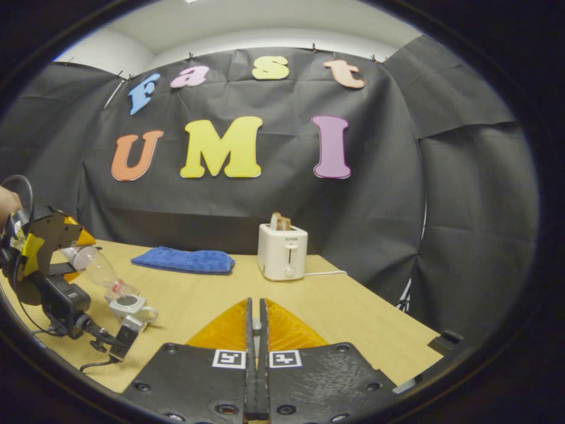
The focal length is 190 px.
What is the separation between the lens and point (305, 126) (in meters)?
0.734

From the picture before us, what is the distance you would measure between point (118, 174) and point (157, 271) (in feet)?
2.217

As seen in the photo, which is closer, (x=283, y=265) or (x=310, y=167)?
(x=283, y=265)

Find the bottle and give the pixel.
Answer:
(97, 271)

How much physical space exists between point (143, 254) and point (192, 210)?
29.5 centimetres

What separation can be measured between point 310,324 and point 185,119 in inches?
41.24

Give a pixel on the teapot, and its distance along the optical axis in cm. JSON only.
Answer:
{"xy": [129, 305], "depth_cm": 20.8}

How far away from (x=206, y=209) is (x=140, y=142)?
595 mm

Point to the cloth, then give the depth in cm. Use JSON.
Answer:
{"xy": [184, 260], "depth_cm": 57.0}

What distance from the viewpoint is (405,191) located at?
0.698 metres

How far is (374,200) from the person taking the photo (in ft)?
2.391

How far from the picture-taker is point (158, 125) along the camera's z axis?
0.741m

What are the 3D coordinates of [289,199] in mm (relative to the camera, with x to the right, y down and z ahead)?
(28, -55, 753)

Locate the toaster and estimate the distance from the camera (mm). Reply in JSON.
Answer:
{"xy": [282, 252], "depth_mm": 533}

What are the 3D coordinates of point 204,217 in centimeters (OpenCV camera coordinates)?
(-32.2, 2.6, 73.4)

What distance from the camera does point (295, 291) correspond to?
480mm

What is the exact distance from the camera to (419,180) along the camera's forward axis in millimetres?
685

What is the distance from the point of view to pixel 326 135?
2.350 ft

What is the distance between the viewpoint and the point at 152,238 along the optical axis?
712mm
